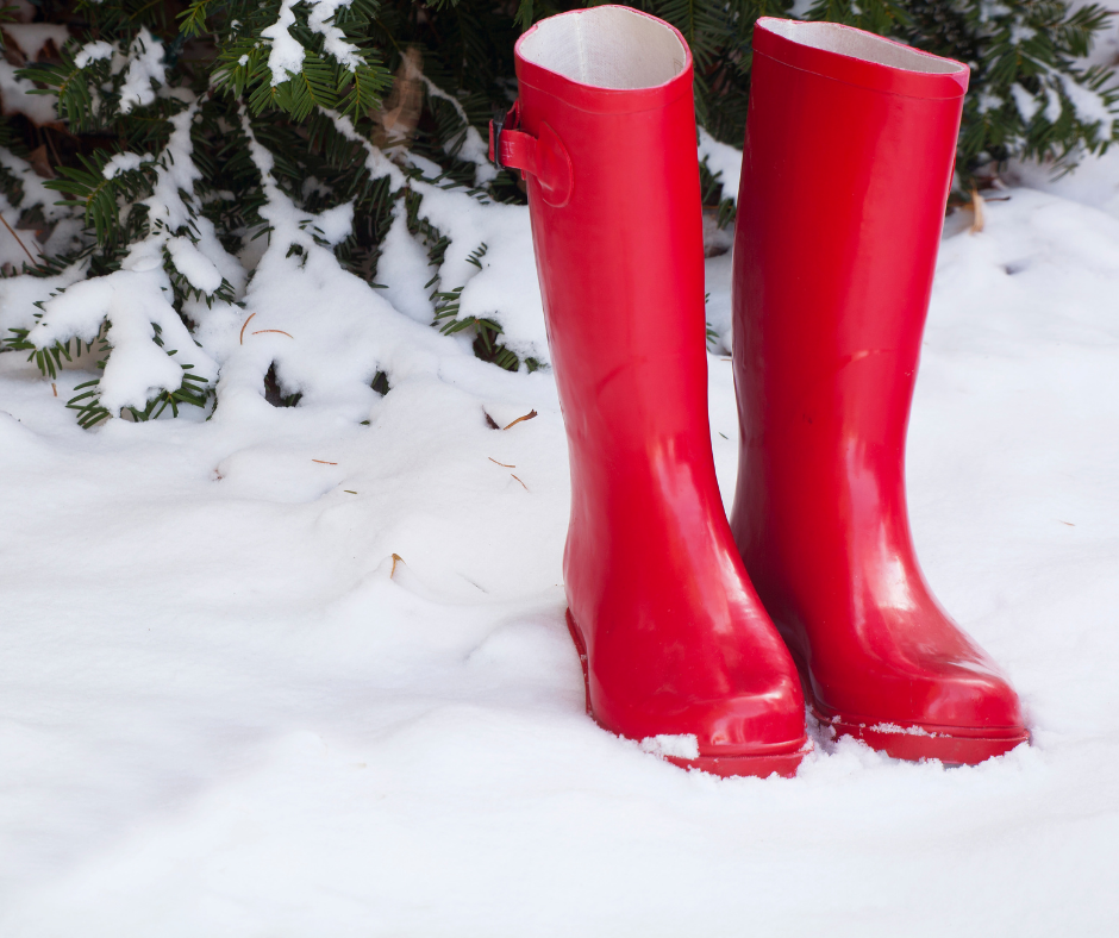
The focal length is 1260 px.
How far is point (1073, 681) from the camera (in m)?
0.691
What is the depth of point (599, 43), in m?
0.647
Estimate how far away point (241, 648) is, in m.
0.704
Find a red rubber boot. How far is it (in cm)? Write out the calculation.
Position in the image: (850, 381)
Opposite edges: (820, 24), (886, 750)
Size in pixels = √((886 − 820)² + (750 − 24)²) = 729 px
Real size ≈ 38.3 cm
Distance = focal length × real size ÷ size in pixels = 1260 × 38.3 ÷ 729 = 66.2 cm
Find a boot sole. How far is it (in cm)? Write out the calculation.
Position in the image: (706, 764)
Opposite edges: (568, 631), (792, 776)
Size in pixels = √((792 − 568)² + (776 − 631)²) = 267 px
Real size ≈ 13.2 cm
Distance = focal length × real size ÷ size in pixels = 1260 × 13.2 ÷ 267 = 62.3 cm
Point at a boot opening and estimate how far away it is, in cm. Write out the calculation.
Position in the image: (858, 45)
Opposite edges: (758, 22), (966, 69)
Size in pixels = √((966 − 758)² + (69 − 22)²) = 213 px
Real size ≈ 11.2 cm
Distance = focal length × real size ÷ size in pixels = 1260 × 11.2 ÷ 213 = 66.3 cm
